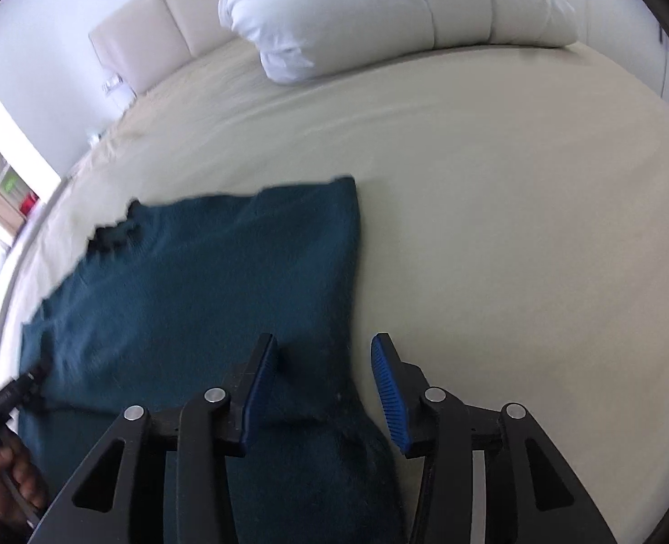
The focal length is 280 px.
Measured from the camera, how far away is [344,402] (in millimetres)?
123

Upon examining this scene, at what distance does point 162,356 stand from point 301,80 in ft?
1.396

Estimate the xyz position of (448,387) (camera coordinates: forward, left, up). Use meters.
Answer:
(0.125, -0.059, -0.059)

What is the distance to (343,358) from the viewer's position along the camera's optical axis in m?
0.136

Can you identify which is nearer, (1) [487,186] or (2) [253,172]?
(1) [487,186]

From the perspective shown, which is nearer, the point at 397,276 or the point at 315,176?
the point at 397,276

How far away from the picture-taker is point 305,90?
0.342 m

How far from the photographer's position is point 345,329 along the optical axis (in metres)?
0.145

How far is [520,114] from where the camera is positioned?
0.716ft

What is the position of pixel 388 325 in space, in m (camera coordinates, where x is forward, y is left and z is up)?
(0.151, -0.030, -0.029)

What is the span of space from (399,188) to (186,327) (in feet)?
0.595

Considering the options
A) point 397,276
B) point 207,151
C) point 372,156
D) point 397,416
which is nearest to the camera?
point 397,416

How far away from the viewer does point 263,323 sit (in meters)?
0.153

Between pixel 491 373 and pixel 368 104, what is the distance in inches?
11.61

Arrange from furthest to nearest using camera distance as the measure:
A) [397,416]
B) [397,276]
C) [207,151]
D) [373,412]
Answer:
[207,151], [397,276], [373,412], [397,416]

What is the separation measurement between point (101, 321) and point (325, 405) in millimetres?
221

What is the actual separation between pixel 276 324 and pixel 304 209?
0.089m

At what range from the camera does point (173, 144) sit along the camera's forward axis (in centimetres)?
37.4

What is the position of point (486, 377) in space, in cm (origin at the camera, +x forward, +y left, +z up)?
(12.1, -7.9, -5.4)

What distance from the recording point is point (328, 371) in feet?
0.431

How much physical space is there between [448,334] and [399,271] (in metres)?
0.048

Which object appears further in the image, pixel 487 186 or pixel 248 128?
pixel 248 128

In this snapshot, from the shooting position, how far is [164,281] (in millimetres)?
190
